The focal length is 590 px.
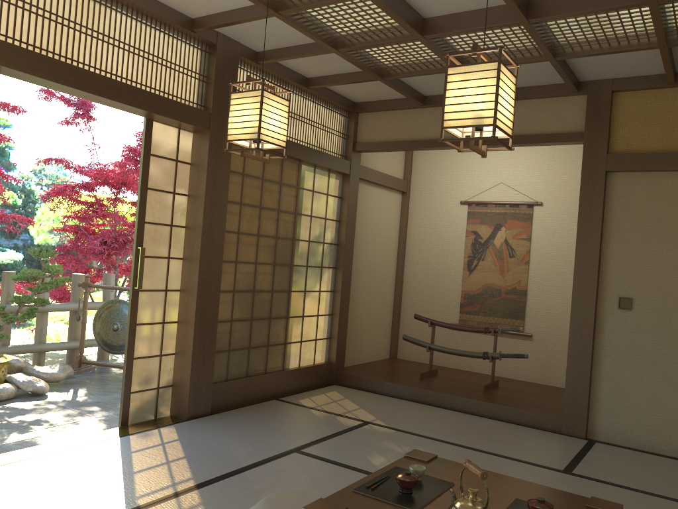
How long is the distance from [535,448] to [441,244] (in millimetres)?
3143

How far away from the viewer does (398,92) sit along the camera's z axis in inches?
214

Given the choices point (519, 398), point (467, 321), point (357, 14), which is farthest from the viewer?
point (467, 321)

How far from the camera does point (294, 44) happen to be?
4.67 meters

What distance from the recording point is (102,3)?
3794mm

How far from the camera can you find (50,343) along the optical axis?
640cm

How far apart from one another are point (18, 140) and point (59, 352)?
3808 millimetres

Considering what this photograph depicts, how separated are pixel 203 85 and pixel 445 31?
1871 mm

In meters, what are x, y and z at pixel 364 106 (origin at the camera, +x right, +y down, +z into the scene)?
(0.27, -1.56, 6.18)

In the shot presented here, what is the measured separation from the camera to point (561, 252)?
6395mm

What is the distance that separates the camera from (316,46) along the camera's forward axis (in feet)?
15.0

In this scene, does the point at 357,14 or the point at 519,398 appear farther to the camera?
the point at 519,398

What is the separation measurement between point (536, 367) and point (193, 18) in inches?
193

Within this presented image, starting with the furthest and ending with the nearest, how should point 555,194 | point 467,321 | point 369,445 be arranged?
point 467,321
point 555,194
point 369,445

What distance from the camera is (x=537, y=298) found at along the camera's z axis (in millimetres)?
6506

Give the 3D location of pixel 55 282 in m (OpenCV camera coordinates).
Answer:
(-2.73, 0.27, 5.65)

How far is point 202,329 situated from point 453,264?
11.5 ft

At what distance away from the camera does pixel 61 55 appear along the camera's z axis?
358cm

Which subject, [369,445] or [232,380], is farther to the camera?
[232,380]

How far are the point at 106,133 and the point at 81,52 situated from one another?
23.5ft

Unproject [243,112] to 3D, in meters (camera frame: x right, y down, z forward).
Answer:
(-0.47, -0.70, 2.90)

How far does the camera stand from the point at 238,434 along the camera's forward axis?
423cm

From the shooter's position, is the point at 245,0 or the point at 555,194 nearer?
the point at 245,0
